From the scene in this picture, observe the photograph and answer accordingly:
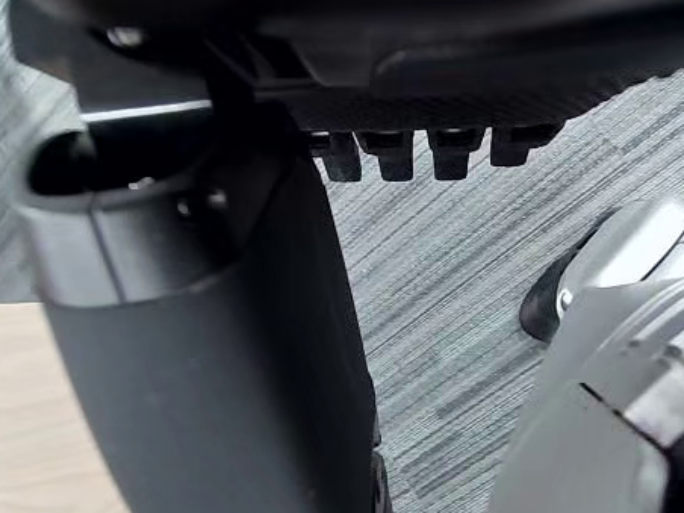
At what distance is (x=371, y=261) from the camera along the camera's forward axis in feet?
2.090

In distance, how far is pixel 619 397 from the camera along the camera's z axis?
146 millimetres

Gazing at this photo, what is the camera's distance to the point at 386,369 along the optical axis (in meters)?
0.629

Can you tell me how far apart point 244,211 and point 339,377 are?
29 millimetres

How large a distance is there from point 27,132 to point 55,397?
0.663 meters

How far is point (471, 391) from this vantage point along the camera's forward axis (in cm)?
58.1

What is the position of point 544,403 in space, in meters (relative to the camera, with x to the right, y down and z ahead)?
(0.087, 0.064, 0.190)

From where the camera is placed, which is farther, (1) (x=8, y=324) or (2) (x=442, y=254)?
(2) (x=442, y=254)

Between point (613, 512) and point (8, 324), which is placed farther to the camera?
point (8, 324)

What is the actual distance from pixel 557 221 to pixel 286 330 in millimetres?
545

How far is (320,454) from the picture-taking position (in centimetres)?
6.2

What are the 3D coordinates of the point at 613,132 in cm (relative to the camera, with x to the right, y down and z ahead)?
(31.8, -14.6, 49.6)

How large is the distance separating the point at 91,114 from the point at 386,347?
59.9 cm

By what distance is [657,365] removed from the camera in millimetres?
143

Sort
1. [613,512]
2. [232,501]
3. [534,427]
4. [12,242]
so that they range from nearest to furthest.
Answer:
[232,501]
[613,512]
[534,427]
[12,242]

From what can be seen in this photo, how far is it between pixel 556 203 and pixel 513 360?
0.204 metres

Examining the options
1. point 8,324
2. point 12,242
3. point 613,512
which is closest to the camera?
point 613,512

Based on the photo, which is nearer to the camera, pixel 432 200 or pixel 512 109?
pixel 512 109

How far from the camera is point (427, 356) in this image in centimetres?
60.5

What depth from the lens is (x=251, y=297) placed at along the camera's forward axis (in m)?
0.054

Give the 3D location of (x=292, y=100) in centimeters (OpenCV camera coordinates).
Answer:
(-0.7, -2.1, 6.3)

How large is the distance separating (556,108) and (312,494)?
0.064 meters

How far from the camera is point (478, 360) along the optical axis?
57.6 cm
